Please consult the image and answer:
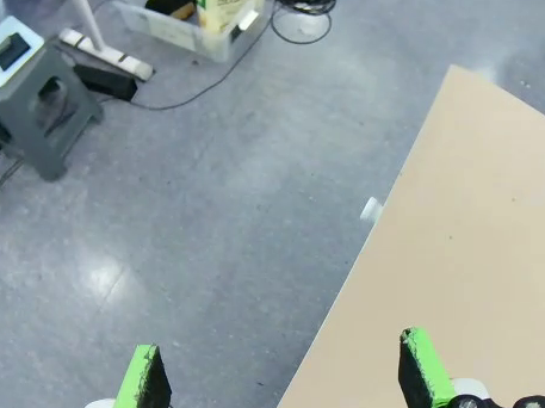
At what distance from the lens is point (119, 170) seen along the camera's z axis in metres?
1.580

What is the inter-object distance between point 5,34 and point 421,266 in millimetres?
1548

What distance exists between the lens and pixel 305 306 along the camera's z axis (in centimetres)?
136.4

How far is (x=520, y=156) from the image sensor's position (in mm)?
456

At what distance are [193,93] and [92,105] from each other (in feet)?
1.352

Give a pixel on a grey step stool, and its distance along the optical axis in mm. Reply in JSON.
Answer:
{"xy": [35, 87], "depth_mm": 1298}

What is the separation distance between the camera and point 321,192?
4.929 ft

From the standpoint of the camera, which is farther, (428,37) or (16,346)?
(428,37)

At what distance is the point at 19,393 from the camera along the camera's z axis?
129.2cm

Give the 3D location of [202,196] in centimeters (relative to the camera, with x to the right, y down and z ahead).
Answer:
(-25.1, -3.0, 151.9)

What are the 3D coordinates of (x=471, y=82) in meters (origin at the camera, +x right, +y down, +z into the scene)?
(0.249, -0.159, 0.494)

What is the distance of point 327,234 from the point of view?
144.7 cm

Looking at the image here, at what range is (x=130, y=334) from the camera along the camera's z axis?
1.354m

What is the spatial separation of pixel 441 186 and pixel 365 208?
1.047 metres

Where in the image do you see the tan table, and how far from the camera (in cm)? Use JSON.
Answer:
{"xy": [518, 297], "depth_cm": 39.2}

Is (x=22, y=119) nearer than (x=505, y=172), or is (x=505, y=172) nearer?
(x=505, y=172)

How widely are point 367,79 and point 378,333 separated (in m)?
1.467

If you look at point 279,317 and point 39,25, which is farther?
point 39,25

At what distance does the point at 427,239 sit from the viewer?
41.8 centimetres
